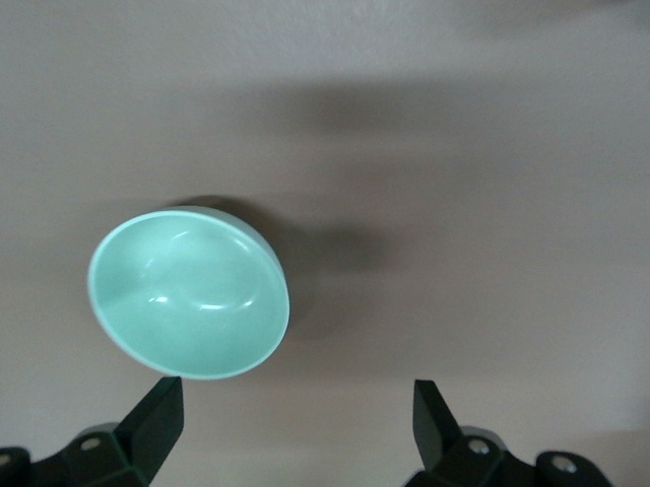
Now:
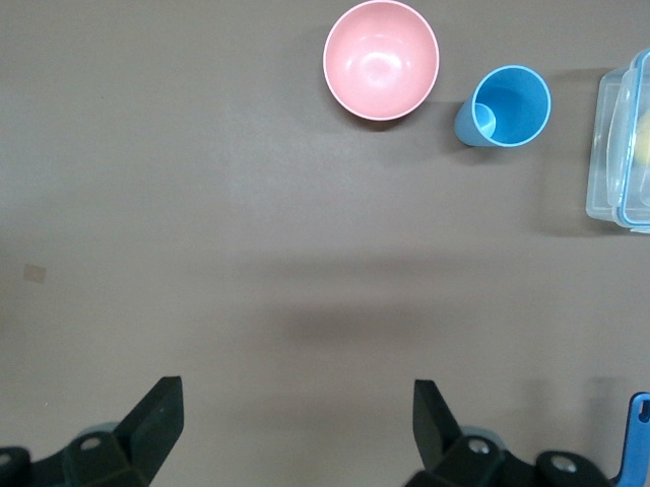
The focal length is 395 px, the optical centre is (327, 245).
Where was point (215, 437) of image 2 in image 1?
[188, 455]
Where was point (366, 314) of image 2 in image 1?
[405, 313]
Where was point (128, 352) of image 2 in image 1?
[37, 362]
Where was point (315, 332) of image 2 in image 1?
[321, 338]
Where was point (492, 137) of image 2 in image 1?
out of view
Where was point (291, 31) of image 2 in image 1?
out of view
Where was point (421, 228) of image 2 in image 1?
[523, 173]
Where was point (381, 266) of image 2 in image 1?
[438, 240]
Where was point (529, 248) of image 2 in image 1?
out of view
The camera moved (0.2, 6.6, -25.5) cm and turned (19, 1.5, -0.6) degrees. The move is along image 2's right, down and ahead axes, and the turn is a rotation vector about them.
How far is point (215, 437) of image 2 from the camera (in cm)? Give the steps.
Match in image 1: (188, 455)
Lens distortion: small
With the camera's turn undone = (188, 455) rotated by (-19, -1.5, 0.6) degrees = (129, 671)
Disparity in y = 671 - 437 = 234 px
Pixels from centre = 671 - 245 = 426 px
Depth = (focal length · move down - pixels from centre · move ahead) / disparity = (395 · 6.6 - 426 · (-25.5)) / 234 = (2607 - (-10863)) / 234 = 13470 / 234 = 57.6 cm
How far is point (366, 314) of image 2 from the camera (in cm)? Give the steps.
Match in image 1: (405, 313)
Lens distortion: small
With the camera's turn undone = (405, 313) rotated by (-19, -1.5, 0.6) degrees = (402, 462)
Disparity in y = 462 - 314 = 148 px
Pixels from centre = 462 - 245 = 217 px
Depth = (focal length · move down - pixels from centre · move ahead) / disparity = (395 · 6.6 - 217 · (-25.5)) / 148 = (2607 - (-5533.5)) / 148 = 8140.5 / 148 = 55.0 cm
